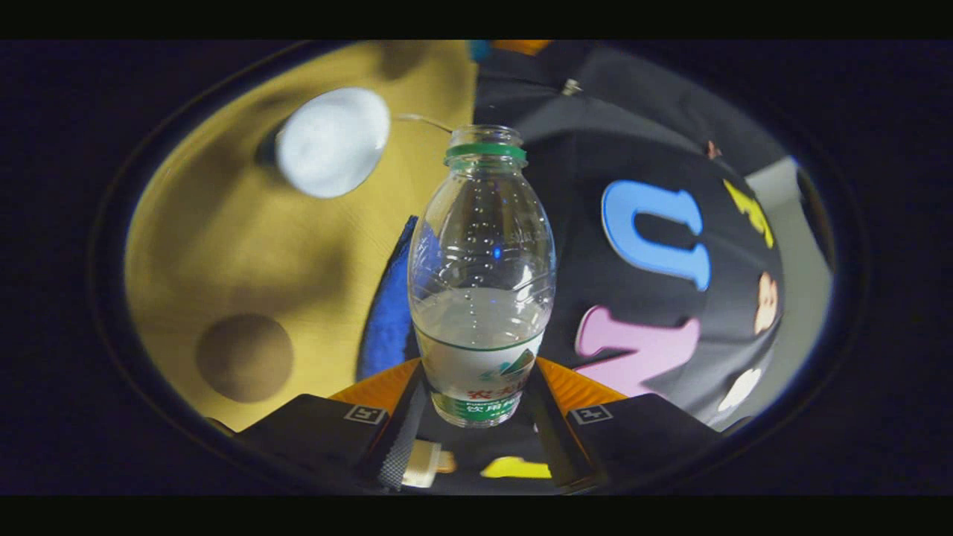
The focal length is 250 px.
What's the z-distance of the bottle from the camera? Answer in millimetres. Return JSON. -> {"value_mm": 86}
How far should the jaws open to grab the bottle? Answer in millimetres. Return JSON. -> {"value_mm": 61}
